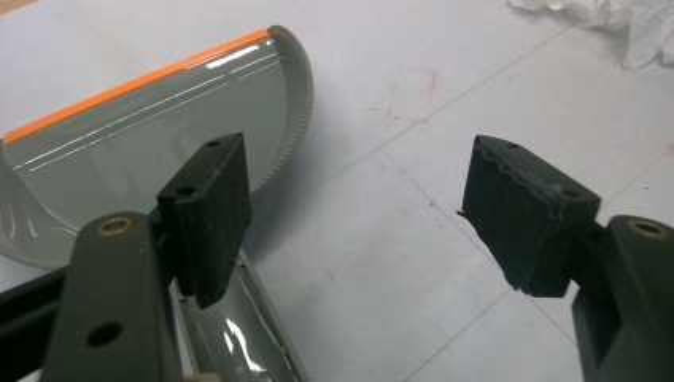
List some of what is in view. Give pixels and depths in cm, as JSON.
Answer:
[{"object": "dustpan", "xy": [150, 136], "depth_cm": 20.2}]

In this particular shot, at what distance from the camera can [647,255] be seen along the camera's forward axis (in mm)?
62

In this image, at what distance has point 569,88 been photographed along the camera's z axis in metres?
0.200

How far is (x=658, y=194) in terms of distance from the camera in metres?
0.162

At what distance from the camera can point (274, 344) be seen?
0.349ft

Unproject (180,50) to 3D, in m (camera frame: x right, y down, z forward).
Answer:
(-0.110, -0.099, 0.241)

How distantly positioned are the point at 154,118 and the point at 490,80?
0.205m

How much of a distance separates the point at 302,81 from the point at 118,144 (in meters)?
0.115

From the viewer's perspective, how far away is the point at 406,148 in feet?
0.612

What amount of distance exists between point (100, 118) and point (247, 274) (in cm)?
16.2

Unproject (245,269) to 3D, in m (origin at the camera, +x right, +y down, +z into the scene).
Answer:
(-0.032, 0.028, 0.122)

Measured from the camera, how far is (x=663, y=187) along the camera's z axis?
16.4 cm

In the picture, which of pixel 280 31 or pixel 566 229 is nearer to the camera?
pixel 566 229

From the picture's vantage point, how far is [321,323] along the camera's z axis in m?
0.143

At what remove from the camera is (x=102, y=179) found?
189mm

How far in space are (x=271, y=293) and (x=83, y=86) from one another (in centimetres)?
19.8

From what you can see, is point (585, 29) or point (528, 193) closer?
point (528, 193)

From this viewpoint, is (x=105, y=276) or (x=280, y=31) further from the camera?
(x=280, y=31)
